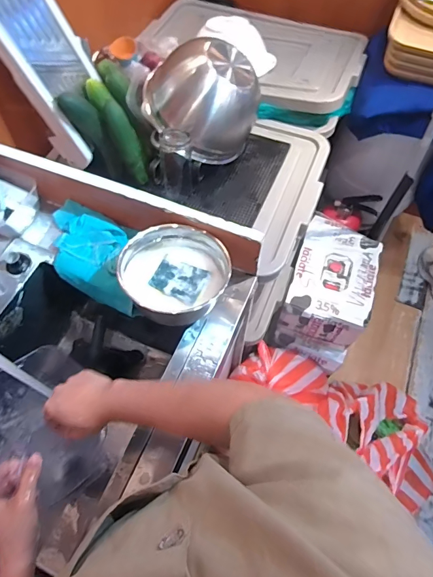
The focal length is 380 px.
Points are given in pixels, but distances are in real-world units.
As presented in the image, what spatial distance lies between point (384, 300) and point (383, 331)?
0.168 m

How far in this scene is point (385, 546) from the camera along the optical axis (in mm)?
177

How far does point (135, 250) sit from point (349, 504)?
19.08 inches

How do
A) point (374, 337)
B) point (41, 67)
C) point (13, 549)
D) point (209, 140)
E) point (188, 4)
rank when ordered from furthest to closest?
point (374, 337) → point (188, 4) → point (209, 140) → point (41, 67) → point (13, 549)

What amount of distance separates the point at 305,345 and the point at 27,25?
1092 mm

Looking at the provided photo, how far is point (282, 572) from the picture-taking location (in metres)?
0.173

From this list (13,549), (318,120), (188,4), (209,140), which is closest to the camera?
(13,549)

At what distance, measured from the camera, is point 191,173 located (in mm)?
825

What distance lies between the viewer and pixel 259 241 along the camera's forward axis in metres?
0.602

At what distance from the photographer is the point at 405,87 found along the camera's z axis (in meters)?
0.972

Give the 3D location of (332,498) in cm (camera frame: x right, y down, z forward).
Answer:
(6.4, 11.6, 21.0)

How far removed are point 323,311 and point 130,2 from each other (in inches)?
39.50

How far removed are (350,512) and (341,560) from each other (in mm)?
31

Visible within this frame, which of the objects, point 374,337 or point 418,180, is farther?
point 374,337

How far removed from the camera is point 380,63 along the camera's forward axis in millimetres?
983

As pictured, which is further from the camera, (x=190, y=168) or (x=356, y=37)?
(x=356, y=37)

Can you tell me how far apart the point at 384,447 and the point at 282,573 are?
0.990 metres

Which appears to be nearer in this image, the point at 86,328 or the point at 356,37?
the point at 86,328

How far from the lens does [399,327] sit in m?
1.506

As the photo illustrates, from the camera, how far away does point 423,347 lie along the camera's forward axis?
1.453m

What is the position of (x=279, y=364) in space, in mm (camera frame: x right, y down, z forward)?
(190, 229, 1146)

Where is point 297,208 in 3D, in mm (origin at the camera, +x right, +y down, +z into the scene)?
(175, -173, 824)

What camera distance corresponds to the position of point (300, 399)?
1114 millimetres
